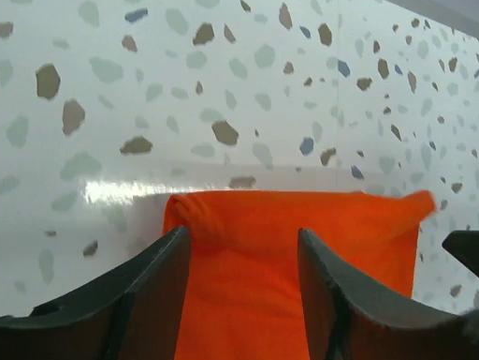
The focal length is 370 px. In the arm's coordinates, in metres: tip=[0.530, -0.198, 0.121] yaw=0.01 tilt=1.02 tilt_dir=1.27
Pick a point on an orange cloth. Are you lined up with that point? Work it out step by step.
Orange cloth: at (242, 347)
Spot straight below the gripper: (176, 226)
Gap right in the picture ≈ 0.046 m
Gap up in the picture ≈ -0.080 m
Picture right, in the arm's axes = (cos(yaw), sin(yaw)) = (cos(0.01), sin(0.01)) = (1.000, 0.010)
Picture up, in the arm's axes = (-sin(yaw), cos(yaw)) = (-0.010, 1.000)
Move = gap right * picture right + gap up * picture up = 0.046 * (1.000, 0.010) + (-0.080) * (-0.010, 1.000) = (0.047, -0.080) m
Target = tip + move = (0.530, -0.198) + (0.047, -0.080) = (0.577, -0.278) m
Distance to move = sqrt(0.047^2 + (-0.080)^2) = 0.093 m
Lined up (within 0.02 m)? 0.093 >= 0.02, so no
